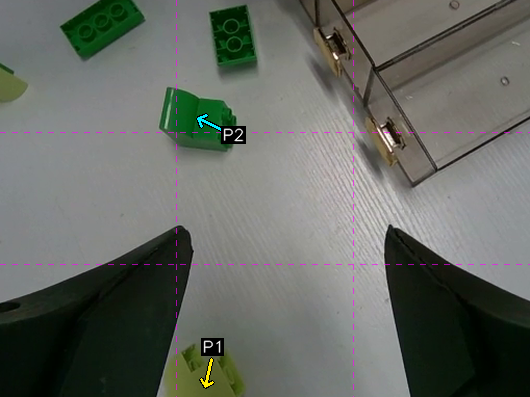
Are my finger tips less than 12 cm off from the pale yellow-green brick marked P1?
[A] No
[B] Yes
[A]

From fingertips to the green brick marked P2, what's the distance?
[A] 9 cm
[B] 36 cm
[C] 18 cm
[C]

